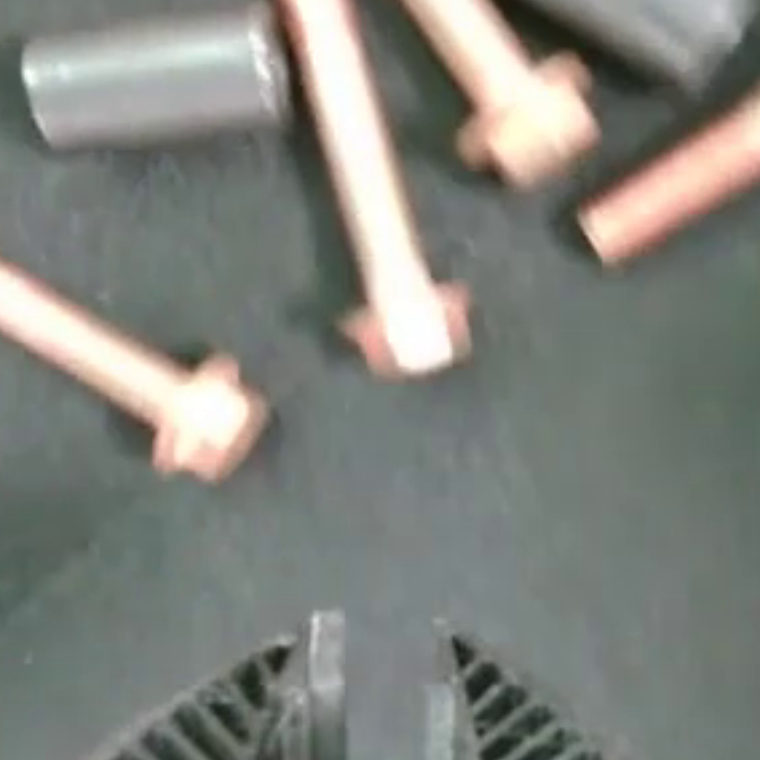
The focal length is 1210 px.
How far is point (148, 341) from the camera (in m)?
0.19
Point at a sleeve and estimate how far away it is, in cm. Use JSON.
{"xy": [151, 76], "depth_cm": 16.8}
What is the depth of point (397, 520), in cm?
18.9
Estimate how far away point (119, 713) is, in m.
0.20
